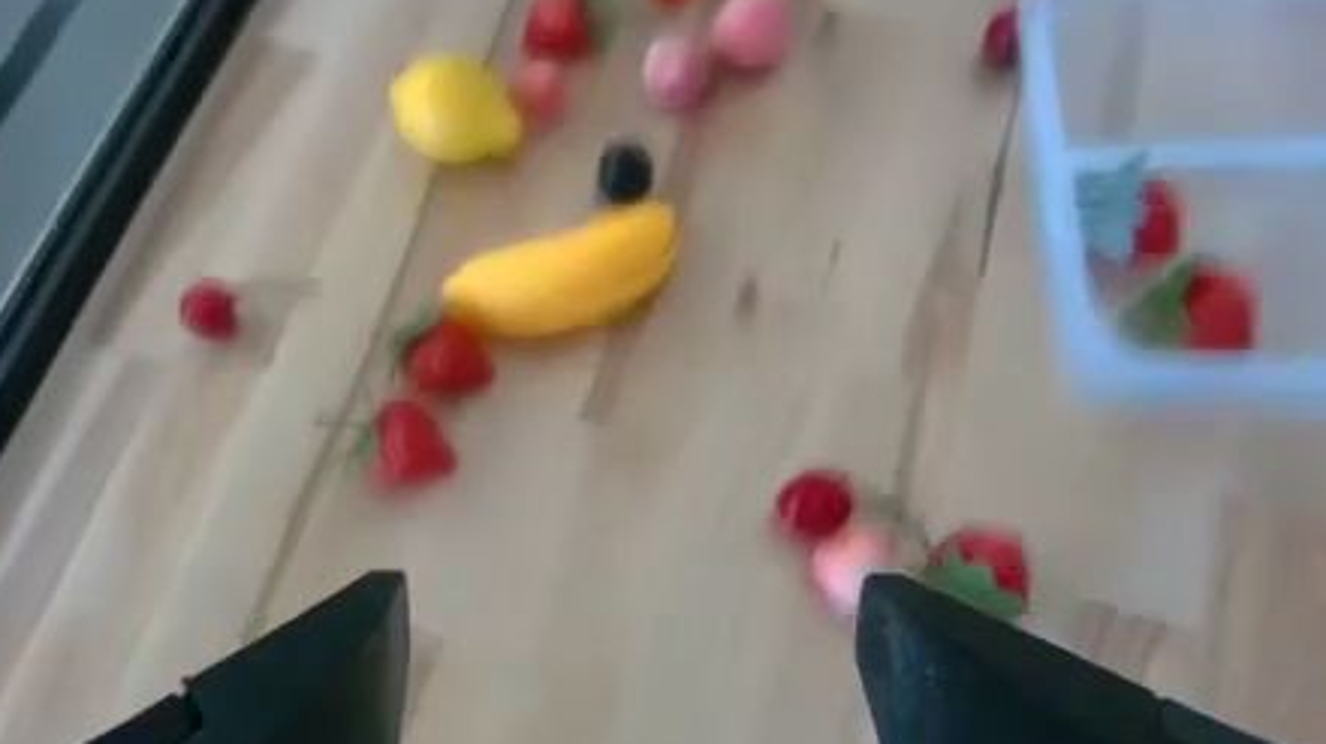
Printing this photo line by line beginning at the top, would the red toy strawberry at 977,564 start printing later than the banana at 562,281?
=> yes
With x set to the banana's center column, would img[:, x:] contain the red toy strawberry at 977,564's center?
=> yes
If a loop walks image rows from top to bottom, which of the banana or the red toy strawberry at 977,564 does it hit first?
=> the banana
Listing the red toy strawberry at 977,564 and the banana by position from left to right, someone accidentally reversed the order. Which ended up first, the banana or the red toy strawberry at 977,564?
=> the red toy strawberry
